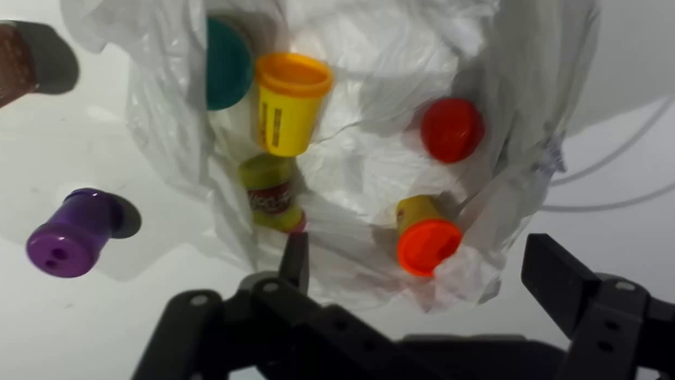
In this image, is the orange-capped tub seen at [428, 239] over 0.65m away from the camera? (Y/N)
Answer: N
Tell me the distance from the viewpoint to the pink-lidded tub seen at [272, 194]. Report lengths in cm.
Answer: roughly 28.9cm
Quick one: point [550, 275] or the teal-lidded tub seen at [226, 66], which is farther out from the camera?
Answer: the teal-lidded tub seen at [226, 66]
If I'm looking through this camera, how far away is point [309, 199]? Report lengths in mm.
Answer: roughly 337mm
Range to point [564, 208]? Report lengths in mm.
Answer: roughly 361mm
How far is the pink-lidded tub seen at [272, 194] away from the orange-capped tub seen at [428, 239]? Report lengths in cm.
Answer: roughly 12.1cm
